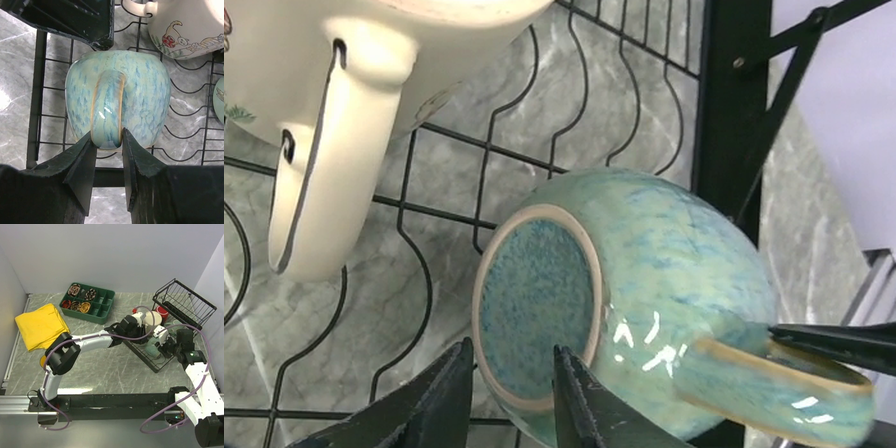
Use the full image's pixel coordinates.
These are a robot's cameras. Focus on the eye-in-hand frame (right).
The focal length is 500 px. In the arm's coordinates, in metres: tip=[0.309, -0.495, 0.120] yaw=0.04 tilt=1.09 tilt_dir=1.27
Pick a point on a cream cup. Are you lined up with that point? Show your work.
Cream cup: at (381, 25)
Going straight down, the gripper lands at: (404, 352)
Offset right in the picture ≈ -0.051 m
Offset up in the picture ≈ 0.068 m
Picture right, in the arm's axes = (cos(yaw), sin(yaw)) = (cos(0.04), sin(0.04)) = (0.999, 0.040)
Picture up, in the arm's axes = (-sin(yaw), cos(yaw)) = (-0.040, 0.999)
Move = offset right * picture right + offset up * picture up = -0.051 * (0.999, 0.040) + 0.068 * (-0.040, 0.999) = (-0.054, 0.066) m
Goal = tip + move = (0.309, -0.495) + (-0.054, 0.066) = (0.255, -0.429) m
Length of the move = sqrt((-0.054)^2 + 0.066^2) = 0.085 m
Lined up (within 0.02 m)? 0.085 >= 0.02, so no
